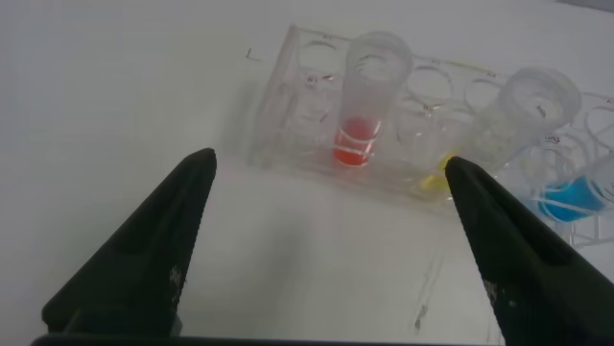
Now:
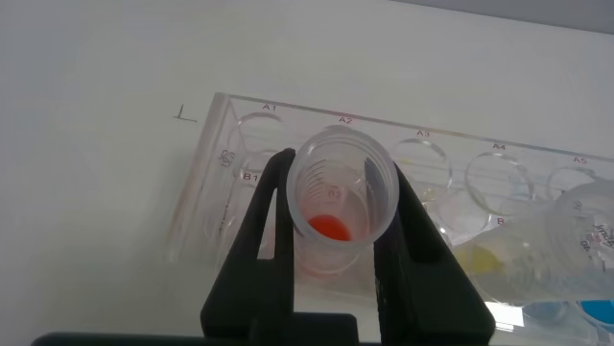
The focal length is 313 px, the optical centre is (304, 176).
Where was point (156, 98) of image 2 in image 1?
[232, 41]
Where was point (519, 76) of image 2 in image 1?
[529, 44]
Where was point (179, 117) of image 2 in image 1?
[248, 57]
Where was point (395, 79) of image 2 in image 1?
[422, 39]
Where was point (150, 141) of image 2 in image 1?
[227, 72]
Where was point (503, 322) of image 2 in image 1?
hidden
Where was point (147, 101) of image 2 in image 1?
[225, 43]
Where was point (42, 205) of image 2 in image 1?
[149, 110]
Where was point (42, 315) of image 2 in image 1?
[152, 182]
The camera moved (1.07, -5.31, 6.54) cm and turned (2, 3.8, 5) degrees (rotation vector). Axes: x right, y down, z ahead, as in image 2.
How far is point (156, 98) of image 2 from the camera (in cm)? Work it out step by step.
In image 1: (232, 41)
Lens distortion: small
With the camera's turn undone = (232, 41) rotated by (-2, -3.8, -5) degrees = (200, 59)
Disparity in x = 200 - 156 = 44 px
Pixels from centre = 200 - 304 = -104 px
Depth = (focal length · move right - pixels from centre · move ahead) / disparity = (313 · 1.07 - (-104) · 6.54) / 44 = (334.91 - (-680.16)) / 44 = 1015.07 / 44 = 23.1 cm
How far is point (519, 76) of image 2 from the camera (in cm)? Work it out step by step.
In image 1: (529, 44)
Lens distortion: small
With the camera's turn undone = (529, 44) rotated by (-2, -3.8, -5) degrees = (485, 45)
Disparity in x = 485 - 519 = -34 px
Pixels from centre = 485 - 304 = 181 px
Depth = (focal length · move right - pixels from centre · move ahead) / disparity = (313 · 1.07 - 181 · 6.54) / (-34) = (334.91 - 1183.74) / (-34) = -848.83 / (-34) = 25.0 cm
